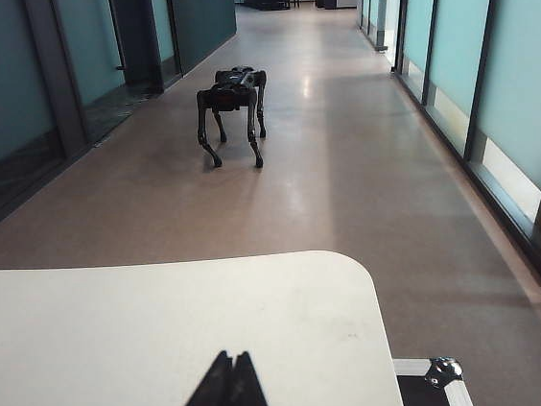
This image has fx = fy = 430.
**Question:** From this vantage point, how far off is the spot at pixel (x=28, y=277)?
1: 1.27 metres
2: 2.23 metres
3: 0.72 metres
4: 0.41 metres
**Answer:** 4

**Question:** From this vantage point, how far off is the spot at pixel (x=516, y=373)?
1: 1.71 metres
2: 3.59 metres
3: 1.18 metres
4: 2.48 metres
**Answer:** 3

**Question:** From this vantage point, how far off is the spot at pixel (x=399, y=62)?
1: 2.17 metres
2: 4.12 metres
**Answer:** 2

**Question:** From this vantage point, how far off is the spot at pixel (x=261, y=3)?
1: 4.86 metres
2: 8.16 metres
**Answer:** 2

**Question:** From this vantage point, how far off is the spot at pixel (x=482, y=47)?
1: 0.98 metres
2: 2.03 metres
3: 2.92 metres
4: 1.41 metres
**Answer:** 2

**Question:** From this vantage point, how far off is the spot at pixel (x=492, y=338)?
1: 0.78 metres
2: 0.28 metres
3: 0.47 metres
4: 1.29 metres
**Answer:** 4

